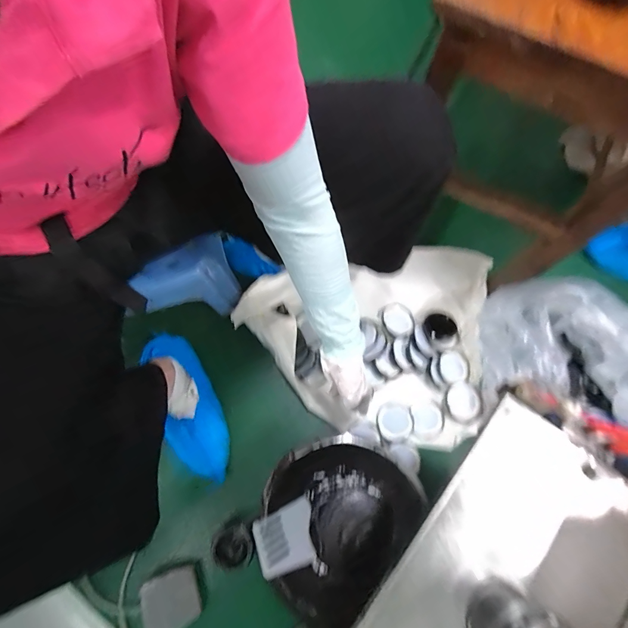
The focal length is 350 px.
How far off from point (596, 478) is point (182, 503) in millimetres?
589

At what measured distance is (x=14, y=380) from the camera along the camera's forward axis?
1.225 feet

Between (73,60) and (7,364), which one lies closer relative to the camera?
(73,60)

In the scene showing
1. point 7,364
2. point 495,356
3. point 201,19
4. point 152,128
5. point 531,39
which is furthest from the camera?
point 495,356

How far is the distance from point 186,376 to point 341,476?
1.033 feet

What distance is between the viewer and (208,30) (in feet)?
0.595

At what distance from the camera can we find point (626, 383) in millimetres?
607

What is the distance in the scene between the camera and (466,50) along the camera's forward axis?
34.2 cm

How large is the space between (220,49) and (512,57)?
27.8 centimetres

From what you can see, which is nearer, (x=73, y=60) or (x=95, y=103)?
(x=73, y=60)

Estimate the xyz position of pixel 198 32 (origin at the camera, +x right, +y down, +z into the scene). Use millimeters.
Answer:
(-60, -145, 183)

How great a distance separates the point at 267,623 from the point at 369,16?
2146mm

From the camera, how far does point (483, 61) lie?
33.9cm

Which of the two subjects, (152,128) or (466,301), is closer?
(152,128)

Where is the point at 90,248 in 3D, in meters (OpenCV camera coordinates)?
(-0.229, -0.067, 0.361)

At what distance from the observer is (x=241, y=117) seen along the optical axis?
227mm

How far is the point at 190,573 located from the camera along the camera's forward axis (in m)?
0.563

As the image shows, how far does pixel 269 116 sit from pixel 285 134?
0.72 inches

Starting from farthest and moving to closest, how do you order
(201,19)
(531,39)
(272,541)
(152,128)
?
(272,541) > (531,39) > (152,128) > (201,19)

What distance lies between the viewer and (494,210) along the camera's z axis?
1.600ft

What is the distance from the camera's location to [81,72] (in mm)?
157

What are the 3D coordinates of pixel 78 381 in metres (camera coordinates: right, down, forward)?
(-0.277, 0.079, 0.416)

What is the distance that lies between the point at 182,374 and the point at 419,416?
423mm
